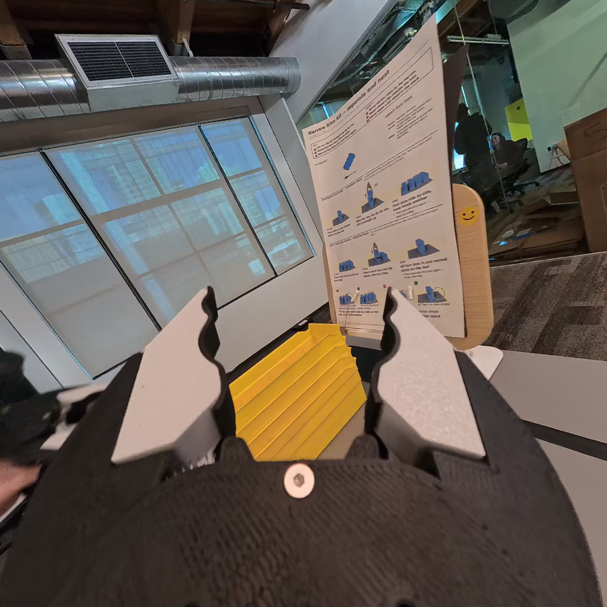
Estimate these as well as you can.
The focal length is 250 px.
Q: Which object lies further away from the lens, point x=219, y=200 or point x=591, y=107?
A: point x=591, y=107
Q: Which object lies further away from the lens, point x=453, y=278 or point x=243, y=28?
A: point x=243, y=28
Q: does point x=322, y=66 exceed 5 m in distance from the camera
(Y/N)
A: N
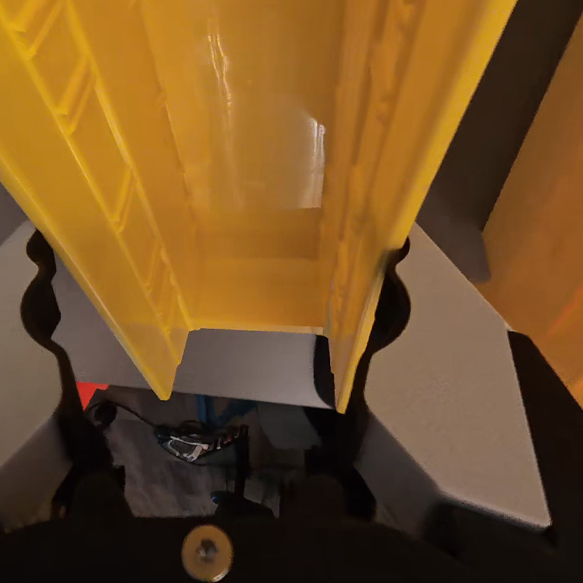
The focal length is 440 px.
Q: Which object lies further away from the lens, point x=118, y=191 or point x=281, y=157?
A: point x=281, y=157
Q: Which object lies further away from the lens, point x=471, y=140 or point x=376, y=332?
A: point x=471, y=140
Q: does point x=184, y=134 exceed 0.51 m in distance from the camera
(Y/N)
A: N
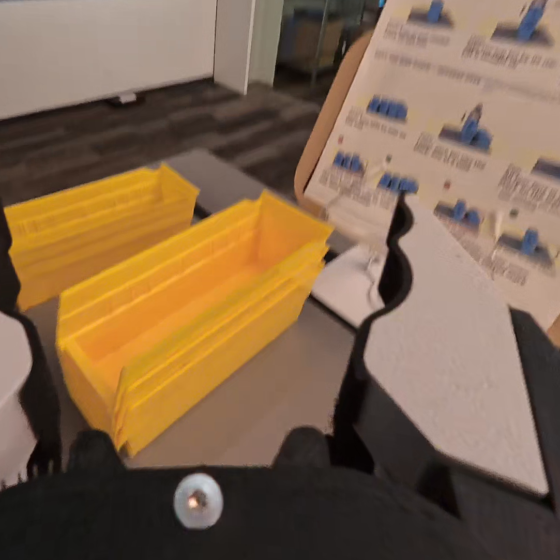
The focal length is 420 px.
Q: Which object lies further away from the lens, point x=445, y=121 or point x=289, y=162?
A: point x=289, y=162
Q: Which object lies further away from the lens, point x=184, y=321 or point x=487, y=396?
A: point x=184, y=321
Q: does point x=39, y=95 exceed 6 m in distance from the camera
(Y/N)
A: N
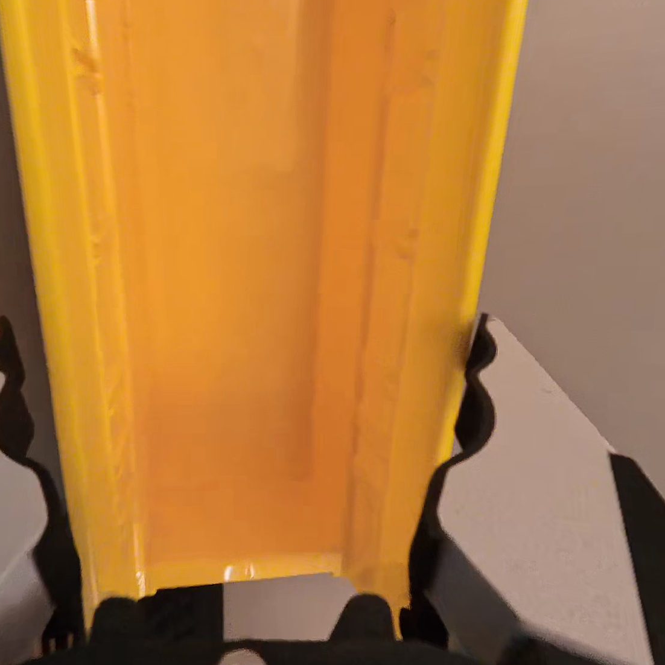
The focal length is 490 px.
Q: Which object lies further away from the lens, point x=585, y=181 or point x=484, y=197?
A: point x=585, y=181
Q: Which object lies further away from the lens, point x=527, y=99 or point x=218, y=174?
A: point x=527, y=99
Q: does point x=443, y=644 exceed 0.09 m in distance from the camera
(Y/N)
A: Y
